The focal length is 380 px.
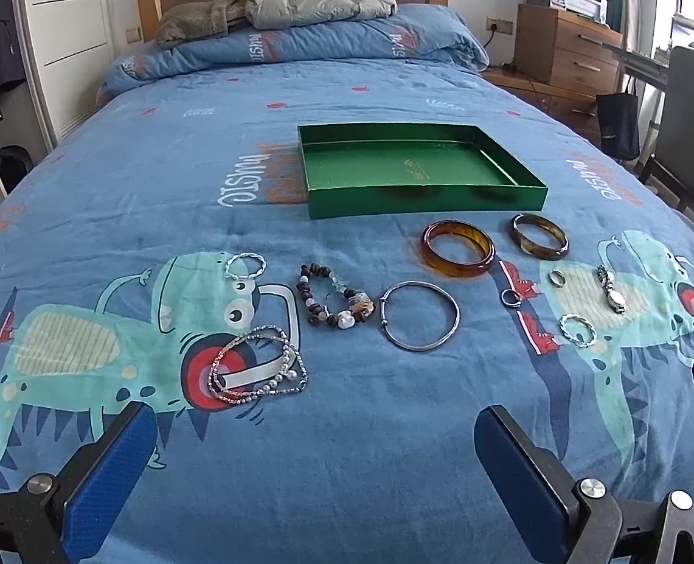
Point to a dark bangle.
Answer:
[540, 235]

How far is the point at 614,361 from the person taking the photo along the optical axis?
0.872ft

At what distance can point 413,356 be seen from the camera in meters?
0.283

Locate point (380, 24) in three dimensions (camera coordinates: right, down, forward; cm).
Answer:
(15.4, -102.1, 123.2)

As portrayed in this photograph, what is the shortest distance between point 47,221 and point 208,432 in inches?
18.35

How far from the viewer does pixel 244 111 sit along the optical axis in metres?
0.725

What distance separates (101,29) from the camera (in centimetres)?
130.1

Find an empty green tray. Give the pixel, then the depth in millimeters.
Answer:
[332,201], 389 millimeters

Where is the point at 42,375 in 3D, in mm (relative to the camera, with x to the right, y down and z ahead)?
(-279, 85, 253)

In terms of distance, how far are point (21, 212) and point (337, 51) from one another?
1.204 m

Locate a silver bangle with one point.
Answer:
(420, 314)

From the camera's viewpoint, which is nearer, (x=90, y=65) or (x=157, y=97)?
(x=157, y=97)

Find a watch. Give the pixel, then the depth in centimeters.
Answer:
[612, 290], 33.3 centimeters

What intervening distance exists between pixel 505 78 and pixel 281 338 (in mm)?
1799

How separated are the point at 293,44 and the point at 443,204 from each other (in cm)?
117.0

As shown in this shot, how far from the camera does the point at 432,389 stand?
0.260 metres

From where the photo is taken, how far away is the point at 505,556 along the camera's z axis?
182 millimetres

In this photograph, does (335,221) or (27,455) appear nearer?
(27,455)

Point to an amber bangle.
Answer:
(458,249)

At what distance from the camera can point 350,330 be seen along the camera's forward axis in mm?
304

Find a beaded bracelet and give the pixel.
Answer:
(335, 298)

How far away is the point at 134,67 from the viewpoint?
1.120 metres
